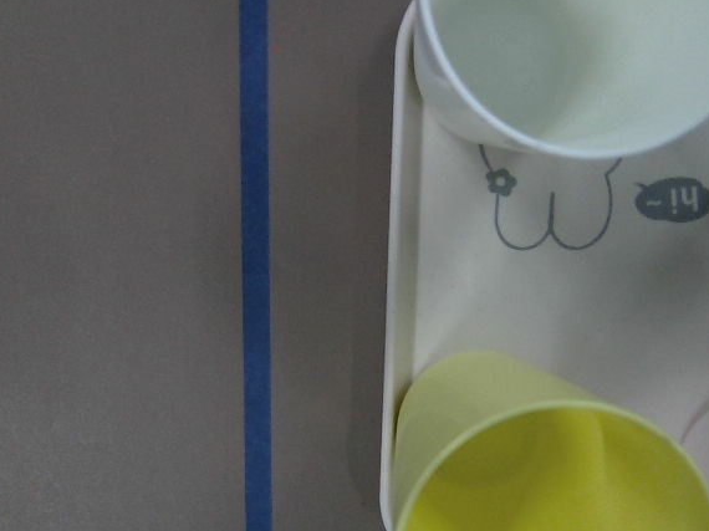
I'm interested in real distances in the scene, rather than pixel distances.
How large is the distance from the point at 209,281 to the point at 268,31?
0.295ft

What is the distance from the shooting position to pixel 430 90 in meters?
0.169

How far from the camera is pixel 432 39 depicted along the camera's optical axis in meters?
0.118

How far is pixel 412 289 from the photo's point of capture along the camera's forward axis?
207mm

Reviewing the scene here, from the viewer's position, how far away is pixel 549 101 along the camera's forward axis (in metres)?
0.200

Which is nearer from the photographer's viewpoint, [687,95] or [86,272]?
[687,95]

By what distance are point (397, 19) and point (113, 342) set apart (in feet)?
0.500

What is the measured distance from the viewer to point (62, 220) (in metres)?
0.203

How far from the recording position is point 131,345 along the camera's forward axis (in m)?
0.209

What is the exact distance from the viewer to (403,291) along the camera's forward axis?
206mm

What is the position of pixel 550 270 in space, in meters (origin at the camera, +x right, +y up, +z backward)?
(0.070, -0.002, -0.209)

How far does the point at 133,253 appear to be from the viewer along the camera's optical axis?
0.205 meters

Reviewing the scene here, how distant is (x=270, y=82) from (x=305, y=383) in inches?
4.26

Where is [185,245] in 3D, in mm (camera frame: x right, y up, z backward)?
(-60, 7, -206)

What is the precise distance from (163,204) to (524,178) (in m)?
0.128

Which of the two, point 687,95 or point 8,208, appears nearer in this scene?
point 687,95

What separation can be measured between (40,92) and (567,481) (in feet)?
0.743

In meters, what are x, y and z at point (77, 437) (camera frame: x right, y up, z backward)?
(-0.102, -0.063, -0.212)

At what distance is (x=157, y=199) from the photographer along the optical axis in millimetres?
203

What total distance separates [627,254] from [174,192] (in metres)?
0.163

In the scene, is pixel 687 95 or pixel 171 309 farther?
pixel 171 309
